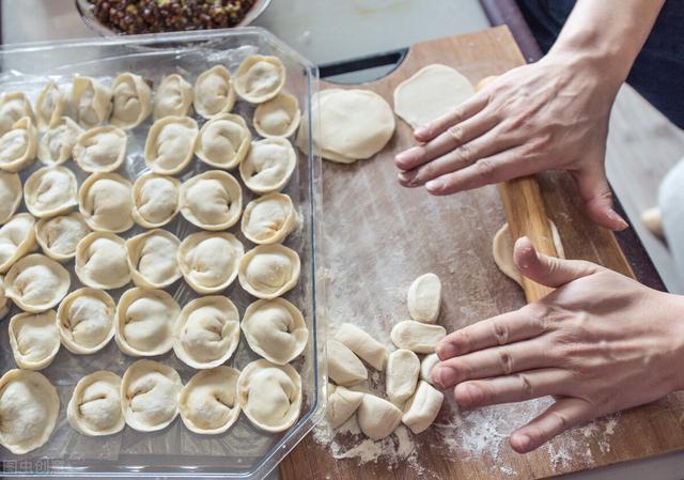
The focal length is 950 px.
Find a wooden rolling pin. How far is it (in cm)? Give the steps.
Position in the image: (527, 218)
Opposite edges: (491, 77), (544, 295)
Size in the image = sqrt((544 - 491)^2 + (295 - 77)^2) = 224 px
Actual size ≈ 16.4 cm
Distance from the camera = focal length * actual size / size in the image = 950 * 16.4 / 224 = 69.6 cm
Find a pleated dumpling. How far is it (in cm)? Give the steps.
Position in the image: (206, 331)
Opposite edges: (189, 365), (226, 297)
Size in the image = sqrt((226 - 189)^2 + (365 - 297)^2) = 77 px
Actual size ≈ 5.3 cm
Distance from the camera = focal length * actual size / size in the image = 950 * 5.3 / 77 = 65.4 cm
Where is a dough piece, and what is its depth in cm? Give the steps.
Position in the image: (348, 125)
Opposite edges: (297, 137), (393, 115)
Size in the image = sqrt((393 - 297)^2 + (137 - 115)^2) = 98 px
Actual size ≈ 7.8 cm
Distance from the camera = focal length * actual size / size in the image = 950 * 7.8 / 98 = 75.6 cm
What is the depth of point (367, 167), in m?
0.754
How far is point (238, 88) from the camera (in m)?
0.748
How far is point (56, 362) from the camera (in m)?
0.664
